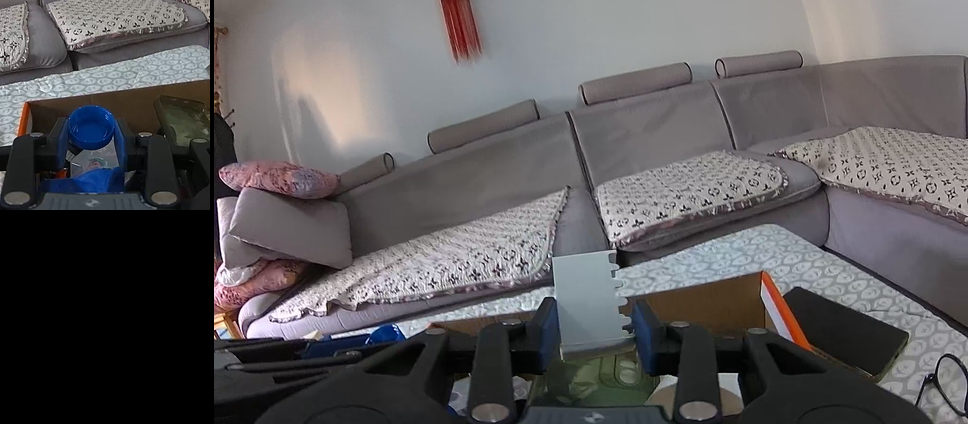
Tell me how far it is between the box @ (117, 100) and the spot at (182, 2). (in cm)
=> 93.0
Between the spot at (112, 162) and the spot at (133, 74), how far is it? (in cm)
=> 25.3
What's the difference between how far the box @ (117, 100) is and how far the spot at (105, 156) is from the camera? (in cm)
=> 4.9
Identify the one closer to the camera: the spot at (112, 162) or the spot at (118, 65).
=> spot at (112, 162)
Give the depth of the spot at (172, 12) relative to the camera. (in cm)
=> 83.8
